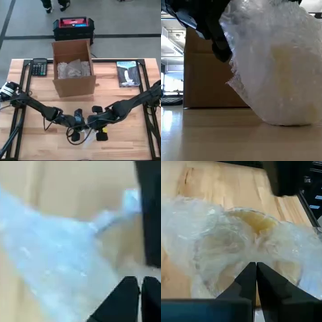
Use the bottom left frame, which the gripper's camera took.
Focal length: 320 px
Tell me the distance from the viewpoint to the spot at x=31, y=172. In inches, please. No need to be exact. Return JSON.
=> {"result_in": 11}
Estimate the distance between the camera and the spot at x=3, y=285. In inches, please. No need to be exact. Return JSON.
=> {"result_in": 10}
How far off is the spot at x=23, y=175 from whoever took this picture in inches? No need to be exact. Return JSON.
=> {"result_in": 11}
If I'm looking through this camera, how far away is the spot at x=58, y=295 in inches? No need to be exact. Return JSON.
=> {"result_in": 10}
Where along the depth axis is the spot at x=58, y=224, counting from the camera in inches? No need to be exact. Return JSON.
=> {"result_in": 10}
